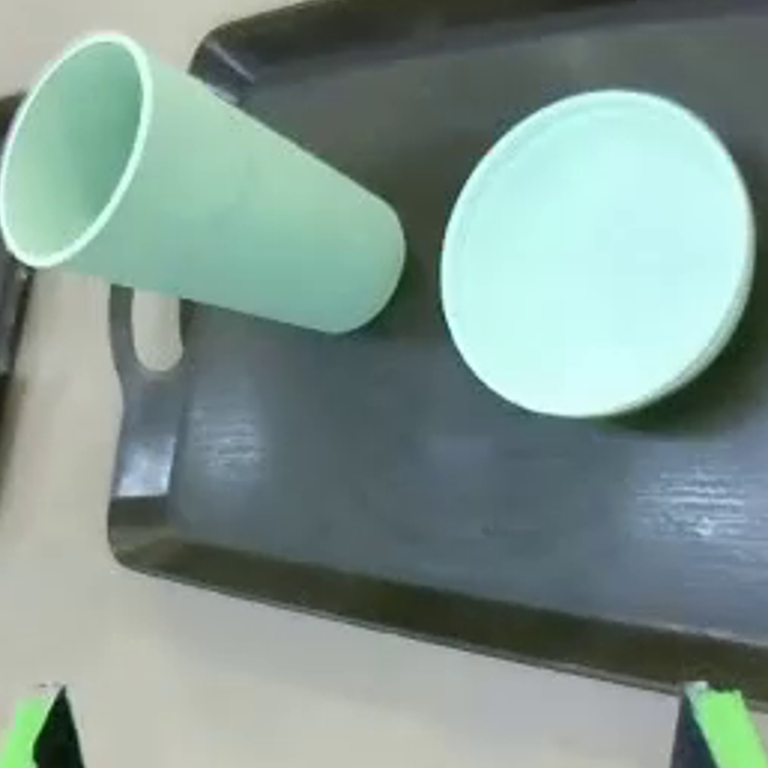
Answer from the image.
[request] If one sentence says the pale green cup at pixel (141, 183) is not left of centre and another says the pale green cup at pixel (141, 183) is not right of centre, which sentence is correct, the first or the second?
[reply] the second
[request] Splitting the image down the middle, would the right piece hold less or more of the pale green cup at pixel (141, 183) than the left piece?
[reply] less
